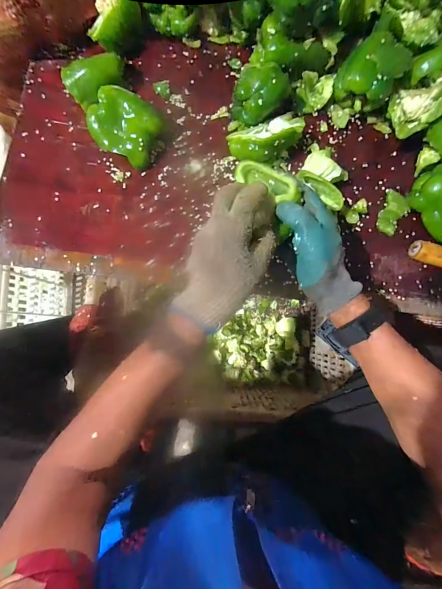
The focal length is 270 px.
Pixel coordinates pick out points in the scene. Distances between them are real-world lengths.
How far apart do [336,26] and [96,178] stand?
0.425m

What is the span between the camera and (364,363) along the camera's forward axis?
302mm

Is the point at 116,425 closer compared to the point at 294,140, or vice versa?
the point at 116,425

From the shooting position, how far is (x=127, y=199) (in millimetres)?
440

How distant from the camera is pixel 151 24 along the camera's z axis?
17.73 inches

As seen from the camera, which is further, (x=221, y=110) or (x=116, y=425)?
(x=221, y=110)

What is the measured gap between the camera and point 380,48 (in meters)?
0.374

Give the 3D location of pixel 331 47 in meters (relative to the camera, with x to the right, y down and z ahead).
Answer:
(0.163, -0.366, 0.399)

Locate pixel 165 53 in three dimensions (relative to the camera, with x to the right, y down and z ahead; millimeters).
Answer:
(-97, -422, 472)

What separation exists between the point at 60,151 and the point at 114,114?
11.7 cm

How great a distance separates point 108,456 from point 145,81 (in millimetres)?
559

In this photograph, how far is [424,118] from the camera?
0.395 meters

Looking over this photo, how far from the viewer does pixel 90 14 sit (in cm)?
44.2

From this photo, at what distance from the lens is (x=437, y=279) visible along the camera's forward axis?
1.424 ft

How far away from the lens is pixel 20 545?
19.0 centimetres

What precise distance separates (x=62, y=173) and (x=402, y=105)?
0.540 m

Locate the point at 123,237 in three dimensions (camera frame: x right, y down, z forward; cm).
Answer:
(-15.6, -9.2, 43.4)

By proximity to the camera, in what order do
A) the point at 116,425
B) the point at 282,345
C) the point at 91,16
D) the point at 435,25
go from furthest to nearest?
1. the point at 282,345
2. the point at 91,16
3. the point at 435,25
4. the point at 116,425

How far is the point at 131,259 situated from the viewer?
43.3 centimetres

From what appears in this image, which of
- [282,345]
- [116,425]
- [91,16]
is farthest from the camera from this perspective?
[282,345]

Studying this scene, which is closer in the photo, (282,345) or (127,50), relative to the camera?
(127,50)

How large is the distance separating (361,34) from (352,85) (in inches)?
3.90

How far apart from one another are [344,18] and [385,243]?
331mm
